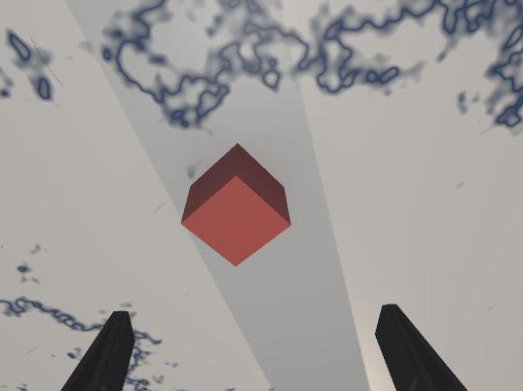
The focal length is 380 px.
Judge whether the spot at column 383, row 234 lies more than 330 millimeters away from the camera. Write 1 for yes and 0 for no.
0
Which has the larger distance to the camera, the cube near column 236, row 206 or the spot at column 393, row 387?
The spot at column 393, row 387 is farther.
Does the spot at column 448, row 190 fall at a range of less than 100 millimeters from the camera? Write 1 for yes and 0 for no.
0
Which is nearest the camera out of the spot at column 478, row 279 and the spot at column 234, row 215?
The spot at column 234, row 215 is nearer the lens.
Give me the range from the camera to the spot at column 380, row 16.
Roughly 147 millimeters.
